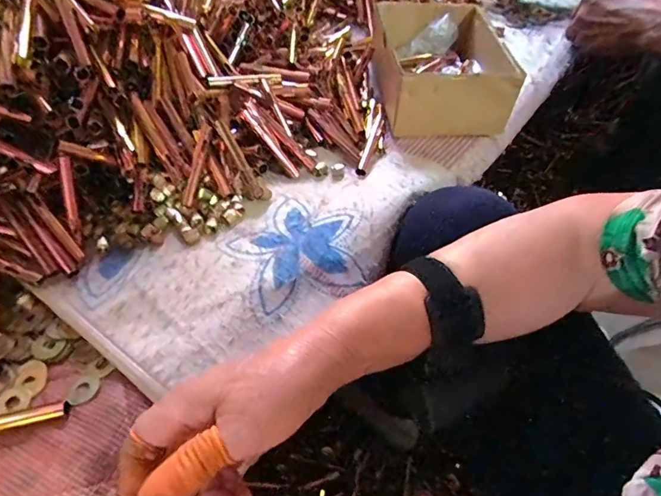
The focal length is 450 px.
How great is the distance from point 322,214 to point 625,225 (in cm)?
23.2

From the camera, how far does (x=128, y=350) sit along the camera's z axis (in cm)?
33.7

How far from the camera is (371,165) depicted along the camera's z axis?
47.6 cm

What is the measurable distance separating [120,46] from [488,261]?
38.5cm

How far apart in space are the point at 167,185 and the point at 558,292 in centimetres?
34.1

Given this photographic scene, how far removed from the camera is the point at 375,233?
40.4cm

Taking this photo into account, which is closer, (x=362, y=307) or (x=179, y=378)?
(x=362, y=307)

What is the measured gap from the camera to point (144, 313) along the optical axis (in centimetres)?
35.6

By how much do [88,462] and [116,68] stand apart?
0.342 metres

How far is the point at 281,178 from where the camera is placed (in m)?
0.471

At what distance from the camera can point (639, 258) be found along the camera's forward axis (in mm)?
263

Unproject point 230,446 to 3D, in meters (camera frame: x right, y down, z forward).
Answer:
(-0.050, 0.099, 0.223)

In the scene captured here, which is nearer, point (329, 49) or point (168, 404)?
point (168, 404)

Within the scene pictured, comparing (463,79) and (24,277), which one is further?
(463,79)

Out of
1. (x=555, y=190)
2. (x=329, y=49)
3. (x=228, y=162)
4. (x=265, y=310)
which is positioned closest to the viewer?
(x=265, y=310)

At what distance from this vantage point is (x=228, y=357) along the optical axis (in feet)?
1.095

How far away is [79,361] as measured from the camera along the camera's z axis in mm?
343

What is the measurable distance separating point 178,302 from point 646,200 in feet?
1.092

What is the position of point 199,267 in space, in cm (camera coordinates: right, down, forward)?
(-11.1, 1.7, 38.2)

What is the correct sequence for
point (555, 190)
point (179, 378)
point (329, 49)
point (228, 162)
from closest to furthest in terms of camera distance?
point (179, 378), point (228, 162), point (329, 49), point (555, 190)

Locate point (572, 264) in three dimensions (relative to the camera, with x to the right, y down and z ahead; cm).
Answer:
(15.1, 1.0, 28.7)

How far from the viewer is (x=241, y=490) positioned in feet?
0.849

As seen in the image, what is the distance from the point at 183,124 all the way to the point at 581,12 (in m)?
0.499
